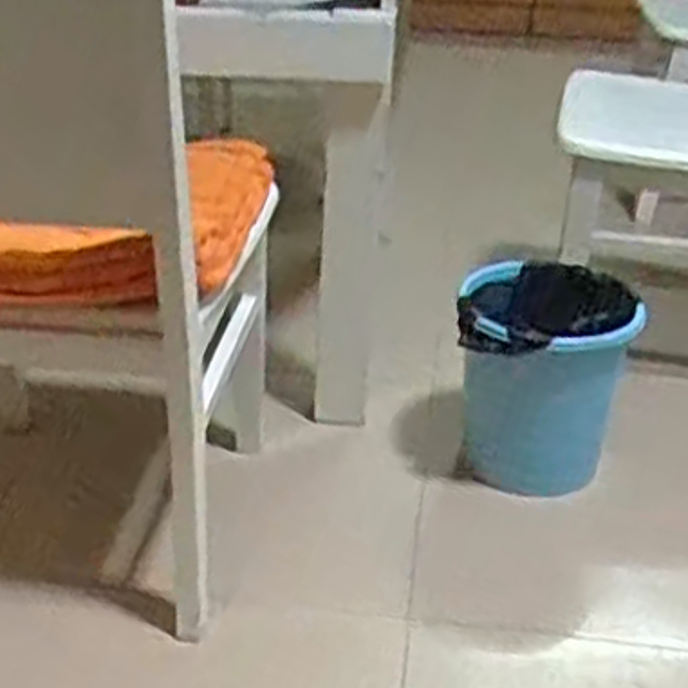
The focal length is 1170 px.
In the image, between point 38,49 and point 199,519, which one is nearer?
point 38,49

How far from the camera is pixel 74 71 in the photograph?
1.176m

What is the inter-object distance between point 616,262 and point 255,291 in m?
0.853

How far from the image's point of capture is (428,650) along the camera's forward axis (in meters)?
1.428

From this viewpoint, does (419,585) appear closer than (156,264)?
No

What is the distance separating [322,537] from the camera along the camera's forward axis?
1.727m

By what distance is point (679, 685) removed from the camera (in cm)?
141.1

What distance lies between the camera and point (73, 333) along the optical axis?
1295 mm

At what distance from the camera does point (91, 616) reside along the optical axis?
143.1 cm

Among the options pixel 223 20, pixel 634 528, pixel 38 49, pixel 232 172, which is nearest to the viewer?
pixel 38 49

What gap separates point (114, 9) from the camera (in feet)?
3.615

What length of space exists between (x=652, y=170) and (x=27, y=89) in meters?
0.973

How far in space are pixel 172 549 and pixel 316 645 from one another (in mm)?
214

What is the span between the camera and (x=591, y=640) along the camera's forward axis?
142.5cm

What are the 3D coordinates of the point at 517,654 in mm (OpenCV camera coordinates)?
(212, 381, 1422)

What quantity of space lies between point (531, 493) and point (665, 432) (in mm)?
267

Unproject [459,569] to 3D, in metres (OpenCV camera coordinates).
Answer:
(0.177, 0.346, 1.783)

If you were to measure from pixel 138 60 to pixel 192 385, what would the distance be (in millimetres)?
372

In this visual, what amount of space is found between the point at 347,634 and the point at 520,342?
43.9 cm

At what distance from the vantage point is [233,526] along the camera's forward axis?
5.596ft

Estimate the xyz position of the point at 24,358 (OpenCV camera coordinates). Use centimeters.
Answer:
(-37.0, 1.7, 134.6)

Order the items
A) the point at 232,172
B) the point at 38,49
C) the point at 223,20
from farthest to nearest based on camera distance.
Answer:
1. the point at 223,20
2. the point at 232,172
3. the point at 38,49
